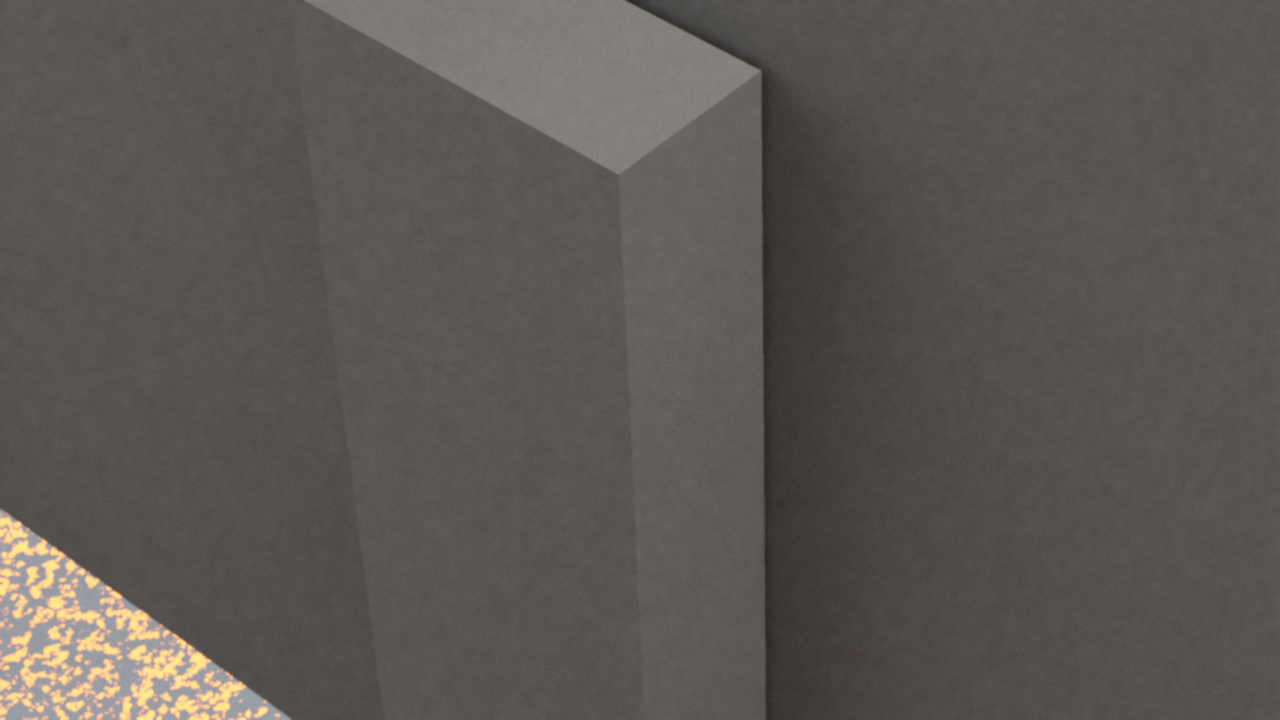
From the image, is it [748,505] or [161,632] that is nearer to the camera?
[748,505]

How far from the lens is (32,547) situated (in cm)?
70.9

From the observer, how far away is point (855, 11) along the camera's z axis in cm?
35.8

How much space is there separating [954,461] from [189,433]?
186 millimetres

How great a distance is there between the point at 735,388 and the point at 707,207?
33mm

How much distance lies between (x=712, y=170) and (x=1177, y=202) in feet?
0.201

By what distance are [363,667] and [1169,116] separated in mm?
244

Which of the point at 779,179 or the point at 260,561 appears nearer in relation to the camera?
the point at 779,179

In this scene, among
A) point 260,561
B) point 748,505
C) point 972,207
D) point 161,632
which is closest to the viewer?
point 972,207

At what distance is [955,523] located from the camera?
39.8 centimetres

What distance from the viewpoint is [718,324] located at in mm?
392

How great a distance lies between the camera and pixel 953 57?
0.350 meters

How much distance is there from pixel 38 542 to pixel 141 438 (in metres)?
0.168

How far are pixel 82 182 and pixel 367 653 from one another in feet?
0.304

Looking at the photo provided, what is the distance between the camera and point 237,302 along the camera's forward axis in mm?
499

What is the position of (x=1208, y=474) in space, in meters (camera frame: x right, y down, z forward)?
(0.065, 0.013, 0.359)

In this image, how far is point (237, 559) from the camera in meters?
0.551

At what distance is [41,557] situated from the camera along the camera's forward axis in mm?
707

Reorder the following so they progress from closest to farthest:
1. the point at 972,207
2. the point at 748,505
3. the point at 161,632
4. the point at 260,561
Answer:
the point at 972,207, the point at 748,505, the point at 260,561, the point at 161,632

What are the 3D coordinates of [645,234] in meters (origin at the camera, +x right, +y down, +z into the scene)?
(0.001, -0.015, 0.370)

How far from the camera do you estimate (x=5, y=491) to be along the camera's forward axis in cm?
60.7

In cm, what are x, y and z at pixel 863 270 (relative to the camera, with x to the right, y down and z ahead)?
(2.7, -1.1, 38.3)

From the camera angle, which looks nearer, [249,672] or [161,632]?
[249,672]
